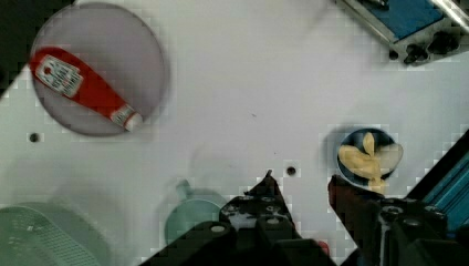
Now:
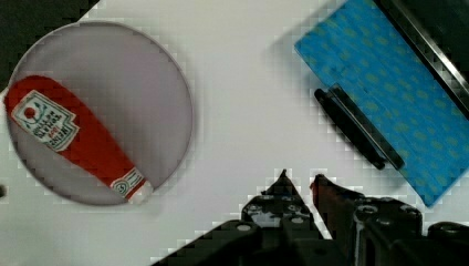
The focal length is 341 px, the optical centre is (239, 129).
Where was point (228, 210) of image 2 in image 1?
hidden
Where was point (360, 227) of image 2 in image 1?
on the gripper
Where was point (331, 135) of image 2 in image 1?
hidden
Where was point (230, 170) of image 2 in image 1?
hidden
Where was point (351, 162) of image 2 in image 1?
hidden
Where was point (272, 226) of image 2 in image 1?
on the gripper
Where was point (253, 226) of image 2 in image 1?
on the gripper
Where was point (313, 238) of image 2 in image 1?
on the gripper
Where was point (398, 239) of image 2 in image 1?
on the gripper
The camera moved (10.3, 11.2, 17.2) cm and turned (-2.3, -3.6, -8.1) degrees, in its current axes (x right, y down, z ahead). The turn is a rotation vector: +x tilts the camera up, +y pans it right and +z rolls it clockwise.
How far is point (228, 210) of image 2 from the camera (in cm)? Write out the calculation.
Same point in image 1: hidden, so can't triangulate
Depth ≈ 48.5 cm
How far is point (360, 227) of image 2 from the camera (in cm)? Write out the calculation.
Same point in image 1: it moves with the camera, so can't triangulate
Depth ≈ 12.1 cm
